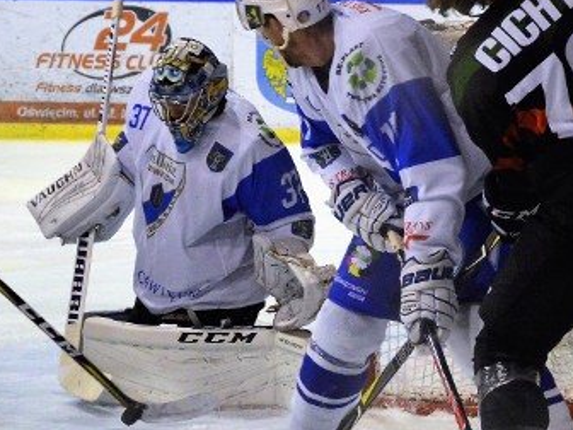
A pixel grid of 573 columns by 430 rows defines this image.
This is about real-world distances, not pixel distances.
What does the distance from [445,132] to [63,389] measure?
291 cm

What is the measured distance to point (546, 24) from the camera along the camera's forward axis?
519 centimetres

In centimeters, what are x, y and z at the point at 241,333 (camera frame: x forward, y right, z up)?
(793, -10, -26)

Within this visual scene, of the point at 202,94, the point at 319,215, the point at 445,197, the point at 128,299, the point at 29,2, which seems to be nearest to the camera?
the point at 445,197

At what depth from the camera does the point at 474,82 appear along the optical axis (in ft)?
17.3

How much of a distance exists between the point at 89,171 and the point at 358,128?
91.5 inches

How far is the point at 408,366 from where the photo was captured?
8044 mm

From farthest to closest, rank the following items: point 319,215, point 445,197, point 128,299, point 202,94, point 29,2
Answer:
point 29,2, point 319,215, point 128,299, point 202,94, point 445,197

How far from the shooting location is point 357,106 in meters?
5.92

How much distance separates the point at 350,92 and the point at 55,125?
12010 mm

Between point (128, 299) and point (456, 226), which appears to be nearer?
point (456, 226)

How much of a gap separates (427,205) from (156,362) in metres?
2.39

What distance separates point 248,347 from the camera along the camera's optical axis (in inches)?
312

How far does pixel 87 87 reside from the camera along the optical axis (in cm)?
1776

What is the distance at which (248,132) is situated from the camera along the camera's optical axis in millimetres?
8014

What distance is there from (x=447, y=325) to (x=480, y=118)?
56cm

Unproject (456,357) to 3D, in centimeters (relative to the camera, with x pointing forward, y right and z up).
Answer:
(634, 30, -25)

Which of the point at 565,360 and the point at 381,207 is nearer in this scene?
the point at 381,207

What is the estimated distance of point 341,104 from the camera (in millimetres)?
5986

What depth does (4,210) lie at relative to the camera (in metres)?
13.7

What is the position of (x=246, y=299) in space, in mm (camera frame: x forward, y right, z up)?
(8222, -92, -193)

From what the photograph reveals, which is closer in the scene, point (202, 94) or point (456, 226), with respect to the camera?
point (456, 226)

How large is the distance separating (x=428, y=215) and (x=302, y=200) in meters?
2.24
